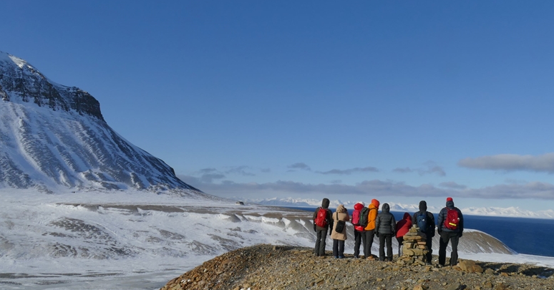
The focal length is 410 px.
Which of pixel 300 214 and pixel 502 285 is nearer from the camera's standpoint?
pixel 502 285

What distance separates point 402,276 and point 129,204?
248ft

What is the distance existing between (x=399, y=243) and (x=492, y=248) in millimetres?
52522

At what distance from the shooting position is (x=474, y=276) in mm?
11743

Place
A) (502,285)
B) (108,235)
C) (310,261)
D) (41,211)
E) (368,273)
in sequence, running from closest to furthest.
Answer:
(502,285) → (368,273) → (310,261) → (108,235) → (41,211)

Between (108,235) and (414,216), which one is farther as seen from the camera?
(108,235)

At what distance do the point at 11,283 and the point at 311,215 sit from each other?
5143cm

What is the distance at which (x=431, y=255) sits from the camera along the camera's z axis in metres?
15.0

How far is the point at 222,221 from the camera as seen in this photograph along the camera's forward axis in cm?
6648

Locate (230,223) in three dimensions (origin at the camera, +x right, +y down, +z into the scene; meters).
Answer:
(-7.30, 12.57, 65.45)

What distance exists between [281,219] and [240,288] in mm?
52852

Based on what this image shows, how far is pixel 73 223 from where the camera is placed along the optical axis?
5674 centimetres

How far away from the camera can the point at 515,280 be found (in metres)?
11.4

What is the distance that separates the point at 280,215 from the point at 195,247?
22658 millimetres

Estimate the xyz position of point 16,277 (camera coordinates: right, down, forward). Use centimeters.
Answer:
(-2141, 1093, 3442)

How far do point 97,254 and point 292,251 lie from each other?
34.9 m

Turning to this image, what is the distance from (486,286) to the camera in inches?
411

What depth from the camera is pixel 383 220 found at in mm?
15235

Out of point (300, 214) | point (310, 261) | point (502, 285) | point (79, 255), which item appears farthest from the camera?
point (300, 214)

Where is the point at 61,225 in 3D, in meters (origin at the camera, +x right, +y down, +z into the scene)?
(-28.75, 10.77, 55.67)

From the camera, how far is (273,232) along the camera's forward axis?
63.2m

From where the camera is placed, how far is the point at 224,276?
672 inches

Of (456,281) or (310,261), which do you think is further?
(310,261)
